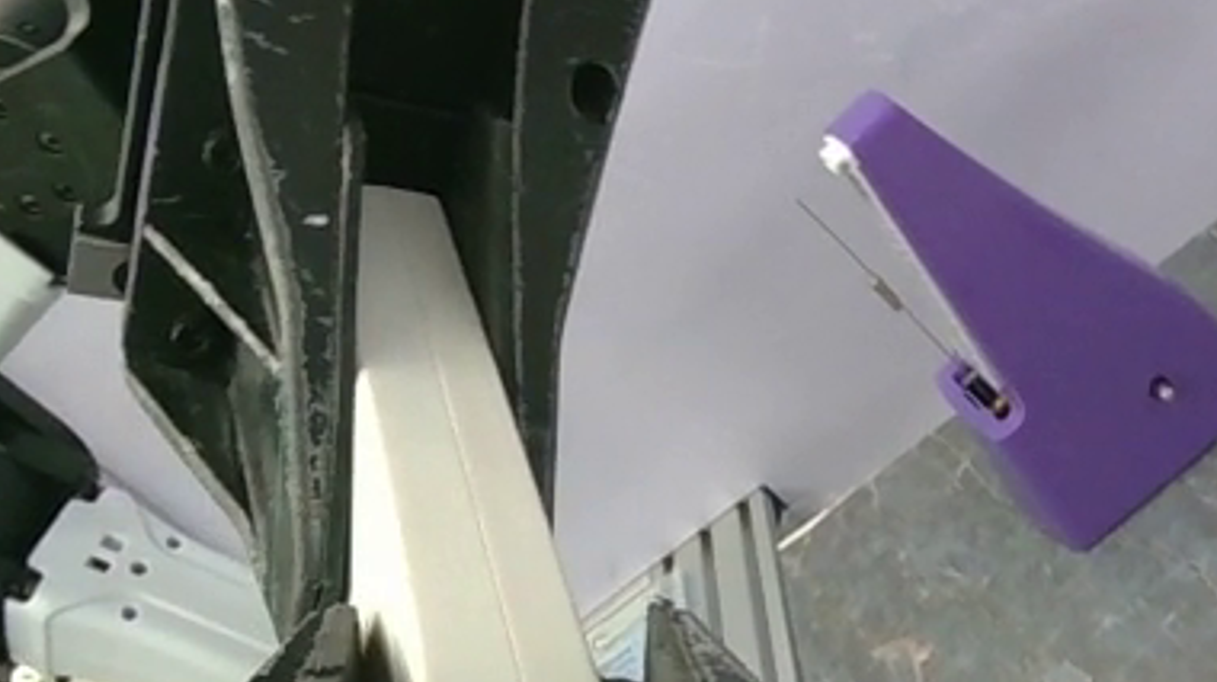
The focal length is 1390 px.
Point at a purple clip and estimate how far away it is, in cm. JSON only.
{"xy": [1109, 379], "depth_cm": 56.4}
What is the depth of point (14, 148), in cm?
31.8
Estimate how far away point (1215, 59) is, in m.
0.68
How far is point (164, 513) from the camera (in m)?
0.72
